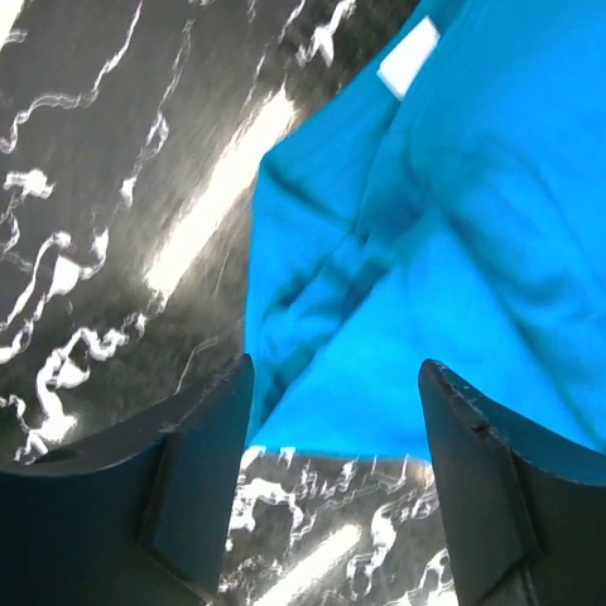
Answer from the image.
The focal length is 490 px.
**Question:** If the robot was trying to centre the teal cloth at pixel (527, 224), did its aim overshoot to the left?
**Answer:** yes

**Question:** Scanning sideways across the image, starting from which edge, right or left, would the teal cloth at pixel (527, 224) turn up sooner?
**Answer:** right

